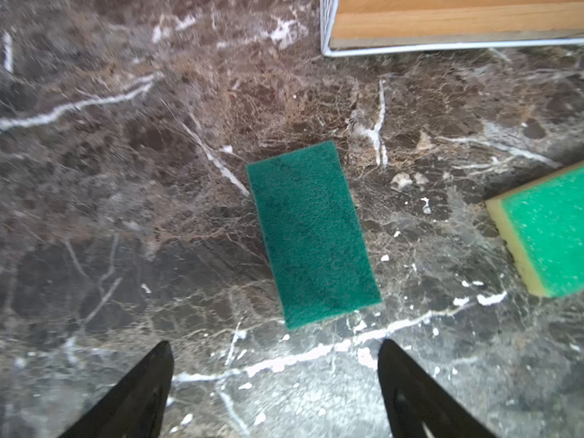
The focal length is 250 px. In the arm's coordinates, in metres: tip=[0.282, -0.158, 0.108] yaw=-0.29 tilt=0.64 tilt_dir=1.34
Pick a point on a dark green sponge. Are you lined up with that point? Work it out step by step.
Dark green sponge: pixel (312, 233)
Spot straight below the gripper: (276, 305)
Error right in the picture ≈ 0.027 m
Error up in the picture ≈ 0.050 m
Picture right, in the arm's axes = (cos(yaw), sin(yaw)) = (cos(-0.29), sin(-0.29)) = (0.958, -0.286)
Picture up, in the arm's axes = (-sin(yaw), cos(yaw)) = (0.286, 0.958)
Move = error right × picture right + error up × picture up = 0.027 × (0.958, -0.286) + 0.050 × (0.286, 0.958) = (0.040, 0.040) m
New position = tip + move = (0.282, -0.158) + (0.040, 0.040) = (0.322, -0.118) m
Distance to move = √(0.040² + 0.040²) = 0.057 m
Lined up (within 0.02 m)? 0.057 ≥ 0.02, so no
